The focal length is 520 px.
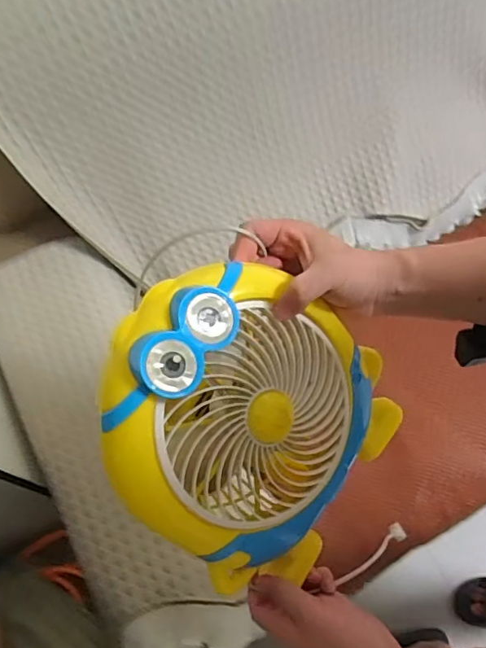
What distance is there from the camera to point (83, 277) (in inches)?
36.23

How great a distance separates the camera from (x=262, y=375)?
417 millimetres

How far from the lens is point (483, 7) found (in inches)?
48.21

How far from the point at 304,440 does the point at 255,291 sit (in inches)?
5.31

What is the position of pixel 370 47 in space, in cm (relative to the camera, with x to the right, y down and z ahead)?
(23.7, -48.0, 101.1)

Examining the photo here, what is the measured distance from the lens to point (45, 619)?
816mm

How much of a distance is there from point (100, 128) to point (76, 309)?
0.282 meters

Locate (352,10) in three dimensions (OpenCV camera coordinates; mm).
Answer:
(191, -507, 956)

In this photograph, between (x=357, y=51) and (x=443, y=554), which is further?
(x=443, y=554)

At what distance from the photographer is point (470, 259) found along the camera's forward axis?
1.475 feet

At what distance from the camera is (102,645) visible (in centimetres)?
80.8

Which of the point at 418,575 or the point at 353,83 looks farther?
the point at 418,575

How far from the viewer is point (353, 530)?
0.894 meters

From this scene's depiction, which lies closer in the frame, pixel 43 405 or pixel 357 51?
pixel 43 405

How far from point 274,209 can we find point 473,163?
47.1 cm

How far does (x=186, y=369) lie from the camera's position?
1.225 ft

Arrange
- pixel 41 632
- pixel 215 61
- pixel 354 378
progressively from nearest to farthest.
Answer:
pixel 354 378 < pixel 41 632 < pixel 215 61

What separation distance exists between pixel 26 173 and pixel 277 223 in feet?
1.860

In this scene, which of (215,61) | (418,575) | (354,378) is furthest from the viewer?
(418,575)

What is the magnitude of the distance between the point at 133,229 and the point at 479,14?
35.76 inches

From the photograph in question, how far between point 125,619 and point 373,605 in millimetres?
816

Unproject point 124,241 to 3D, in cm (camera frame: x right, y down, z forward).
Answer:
(-20.5, -13.4, 100.0)

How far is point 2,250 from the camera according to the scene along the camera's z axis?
978 millimetres
